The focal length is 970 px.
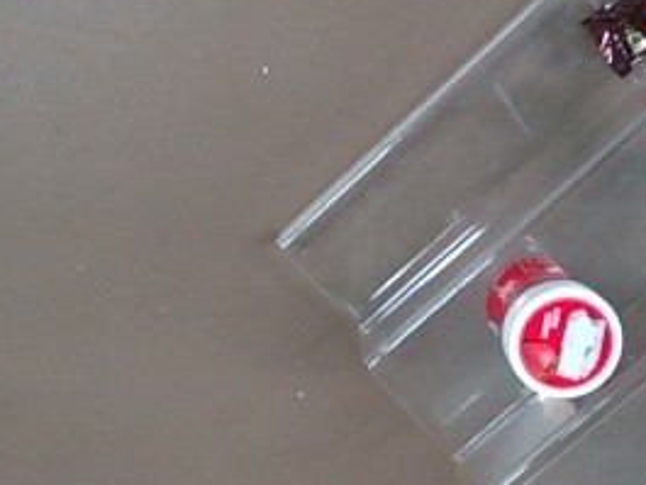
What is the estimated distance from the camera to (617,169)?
1.938 feet

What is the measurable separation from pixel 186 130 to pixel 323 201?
96 mm

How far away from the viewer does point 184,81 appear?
0.598 meters

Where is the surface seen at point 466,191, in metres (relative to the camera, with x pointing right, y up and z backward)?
(0.089, 0.032, -0.598)

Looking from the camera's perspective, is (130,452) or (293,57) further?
(130,452)

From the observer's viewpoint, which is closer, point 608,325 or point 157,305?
point 608,325

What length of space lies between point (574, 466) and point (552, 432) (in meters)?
0.039

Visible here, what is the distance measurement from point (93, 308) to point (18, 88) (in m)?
0.146

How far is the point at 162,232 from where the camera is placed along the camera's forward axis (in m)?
0.616

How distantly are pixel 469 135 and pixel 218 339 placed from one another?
0.676ft

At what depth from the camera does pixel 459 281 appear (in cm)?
60.0

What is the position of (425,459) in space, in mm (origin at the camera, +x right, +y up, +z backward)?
(67, -142, -634)

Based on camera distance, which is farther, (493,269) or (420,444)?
(420,444)

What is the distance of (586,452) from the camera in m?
0.531

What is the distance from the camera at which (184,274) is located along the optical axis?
2.033 ft

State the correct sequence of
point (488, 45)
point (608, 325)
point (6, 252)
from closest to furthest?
point (608, 325)
point (488, 45)
point (6, 252)

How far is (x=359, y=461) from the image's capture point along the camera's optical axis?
0.636m

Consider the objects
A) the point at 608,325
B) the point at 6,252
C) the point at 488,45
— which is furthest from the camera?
the point at 6,252

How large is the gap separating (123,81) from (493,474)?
0.322 metres

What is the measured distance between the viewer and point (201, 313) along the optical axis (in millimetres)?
624

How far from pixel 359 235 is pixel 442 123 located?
87 mm

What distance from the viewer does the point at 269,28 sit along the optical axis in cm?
59.0

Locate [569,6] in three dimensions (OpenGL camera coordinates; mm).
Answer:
(147, 142, -574)
